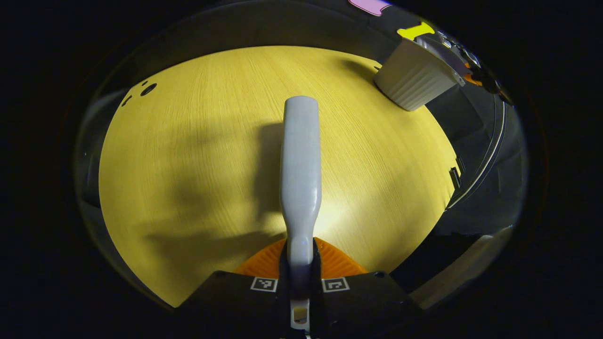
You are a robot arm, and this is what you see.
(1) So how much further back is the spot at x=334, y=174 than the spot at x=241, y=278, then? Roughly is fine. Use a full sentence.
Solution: Measured from the camera, the spot at x=334, y=174 sits behind the spot at x=241, y=278 by 13 centimeters.
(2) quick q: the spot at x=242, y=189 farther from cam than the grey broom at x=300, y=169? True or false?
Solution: True
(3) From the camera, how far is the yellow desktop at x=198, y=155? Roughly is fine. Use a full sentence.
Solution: The z-distance from the camera to the yellow desktop at x=198, y=155 is 15 centimeters.
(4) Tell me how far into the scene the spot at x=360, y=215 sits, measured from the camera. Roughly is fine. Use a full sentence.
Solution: The photo places the spot at x=360, y=215 at a depth of 18 centimeters.
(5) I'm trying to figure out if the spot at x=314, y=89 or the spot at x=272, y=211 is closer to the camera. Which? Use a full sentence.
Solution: Of the spot at x=314, y=89 and the spot at x=272, y=211, nearest the camera position is the spot at x=272, y=211.
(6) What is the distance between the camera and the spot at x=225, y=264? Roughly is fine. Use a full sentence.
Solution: Relative to the camera, the spot at x=225, y=264 sits at a depth of 12 centimeters.
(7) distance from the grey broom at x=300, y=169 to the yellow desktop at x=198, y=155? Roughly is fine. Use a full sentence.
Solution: The grey broom at x=300, y=169 and the yellow desktop at x=198, y=155 are 14 centimeters apart.
